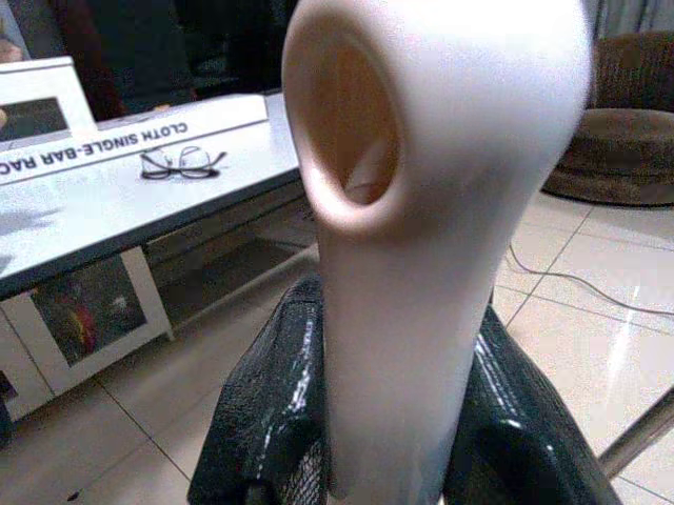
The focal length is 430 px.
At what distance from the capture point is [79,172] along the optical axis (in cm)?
73.1

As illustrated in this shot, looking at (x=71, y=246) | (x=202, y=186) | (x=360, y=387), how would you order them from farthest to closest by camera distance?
(x=202, y=186) > (x=71, y=246) > (x=360, y=387)

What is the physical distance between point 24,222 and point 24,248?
3.86 inches

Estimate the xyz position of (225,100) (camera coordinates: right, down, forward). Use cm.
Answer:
(-23.1, -30.8, 87.3)

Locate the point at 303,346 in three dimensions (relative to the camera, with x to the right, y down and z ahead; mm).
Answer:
(-5, 14, 65)

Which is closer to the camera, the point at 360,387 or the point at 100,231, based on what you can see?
the point at 360,387

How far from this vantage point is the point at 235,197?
54.9 cm

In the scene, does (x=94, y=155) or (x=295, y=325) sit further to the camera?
(x=94, y=155)

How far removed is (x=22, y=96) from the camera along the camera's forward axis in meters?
0.927

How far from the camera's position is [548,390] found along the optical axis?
0.062m

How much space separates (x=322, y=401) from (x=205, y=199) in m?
0.499

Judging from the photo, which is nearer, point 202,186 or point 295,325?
point 295,325

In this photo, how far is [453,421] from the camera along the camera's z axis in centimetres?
6.1

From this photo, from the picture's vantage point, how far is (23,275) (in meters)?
0.405

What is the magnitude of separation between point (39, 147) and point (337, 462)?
86.0 centimetres

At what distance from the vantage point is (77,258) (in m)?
0.431

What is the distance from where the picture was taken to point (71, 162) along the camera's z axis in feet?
2.463

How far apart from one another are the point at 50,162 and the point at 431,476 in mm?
866

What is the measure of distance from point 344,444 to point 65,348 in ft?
4.121

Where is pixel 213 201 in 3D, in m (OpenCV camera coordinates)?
(-0.155, -0.061, 0.528)

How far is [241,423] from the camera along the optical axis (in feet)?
0.186

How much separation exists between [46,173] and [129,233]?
0.403 metres

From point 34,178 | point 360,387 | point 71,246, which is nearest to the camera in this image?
point 360,387
